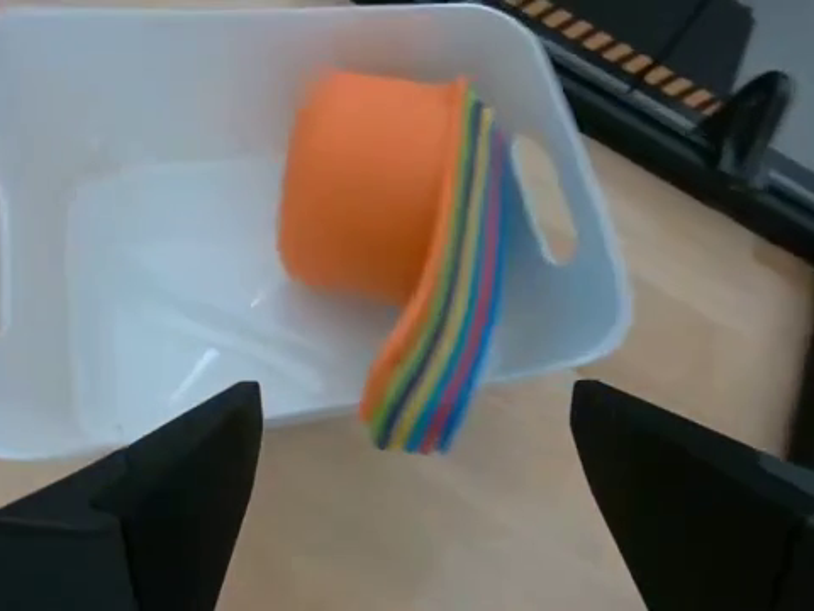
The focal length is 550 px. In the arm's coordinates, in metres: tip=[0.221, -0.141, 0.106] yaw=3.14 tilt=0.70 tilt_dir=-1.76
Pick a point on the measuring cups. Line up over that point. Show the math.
Measuring cups: pixel (401, 238)
Spot straight below the gripper: (372, 430)
Offset right in the picture ≈ 0.010 m
Offset up in the picture ≈ 0.061 m
Picture right, in the arm's axes = (cos(yaw), sin(yaw)) = (cos(3.14), sin(3.14)) = (-1.000, 0.002)
Picture up, in the arm's axes = (-sin(yaw), cos(yaw)) = (-0.002, -1.000)
Move = offset right · picture right + offset up · picture up = 0.010 · (-1.000, 0.002) + 0.061 · (-0.002, -1.000) = (-0.010, -0.061) m
Goal = tip + move = (0.221, -0.141) + (-0.010, -0.061) = (0.211, -0.202) m
Distance to move = √((-0.010)² + (-0.061)²) = 0.062 m
Lined up before the move (within 0.02 m)? 0.062 ≥ 0.02, so no
